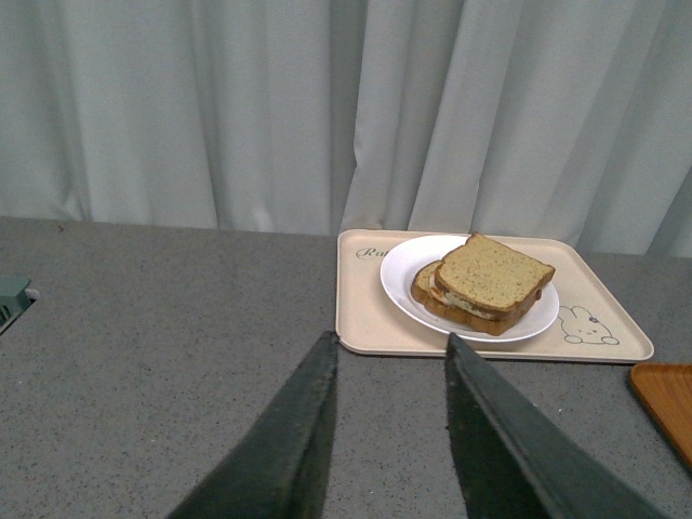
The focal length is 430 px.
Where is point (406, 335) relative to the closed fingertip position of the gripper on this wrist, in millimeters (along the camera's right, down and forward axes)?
(61, 64, 408)

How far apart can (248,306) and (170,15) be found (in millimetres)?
374

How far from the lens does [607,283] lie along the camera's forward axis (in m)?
0.643

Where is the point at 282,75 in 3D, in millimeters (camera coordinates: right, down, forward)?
(-82, -249, 560)

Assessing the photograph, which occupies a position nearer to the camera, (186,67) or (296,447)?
(296,447)

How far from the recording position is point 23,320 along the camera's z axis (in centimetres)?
49.2

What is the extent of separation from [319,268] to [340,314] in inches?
4.24

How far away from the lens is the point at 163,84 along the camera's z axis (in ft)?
1.880

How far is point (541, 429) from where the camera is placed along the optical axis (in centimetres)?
6.8

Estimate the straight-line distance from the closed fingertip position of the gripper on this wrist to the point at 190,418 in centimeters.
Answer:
35.4

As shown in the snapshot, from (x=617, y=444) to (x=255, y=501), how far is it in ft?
1.522

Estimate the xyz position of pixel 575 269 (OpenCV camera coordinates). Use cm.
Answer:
(35.9, 0.6, 67.0)

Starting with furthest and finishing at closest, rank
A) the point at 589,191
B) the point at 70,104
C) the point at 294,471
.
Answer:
the point at 589,191
the point at 70,104
the point at 294,471

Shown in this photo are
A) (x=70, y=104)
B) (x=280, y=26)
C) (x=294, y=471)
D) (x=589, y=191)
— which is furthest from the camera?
(x=589, y=191)

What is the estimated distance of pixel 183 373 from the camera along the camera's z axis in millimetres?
441

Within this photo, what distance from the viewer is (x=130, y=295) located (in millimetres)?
543

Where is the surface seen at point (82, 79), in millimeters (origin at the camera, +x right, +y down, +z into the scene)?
(-346, -246, 563)

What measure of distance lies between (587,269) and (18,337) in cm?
75.1

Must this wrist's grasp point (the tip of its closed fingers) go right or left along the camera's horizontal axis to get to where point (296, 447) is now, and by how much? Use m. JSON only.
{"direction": "left", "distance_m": 0.018}

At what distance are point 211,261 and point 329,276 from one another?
0.172 metres

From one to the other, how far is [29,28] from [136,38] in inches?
5.67

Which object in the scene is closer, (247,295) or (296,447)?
(296,447)

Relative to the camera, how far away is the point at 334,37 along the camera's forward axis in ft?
1.804

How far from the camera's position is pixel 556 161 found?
2.061ft

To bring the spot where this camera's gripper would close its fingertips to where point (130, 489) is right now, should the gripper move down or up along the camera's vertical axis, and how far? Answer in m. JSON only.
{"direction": "down", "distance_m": 0.158}

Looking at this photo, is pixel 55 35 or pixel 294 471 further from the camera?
pixel 55 35

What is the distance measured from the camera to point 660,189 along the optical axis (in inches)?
26.11
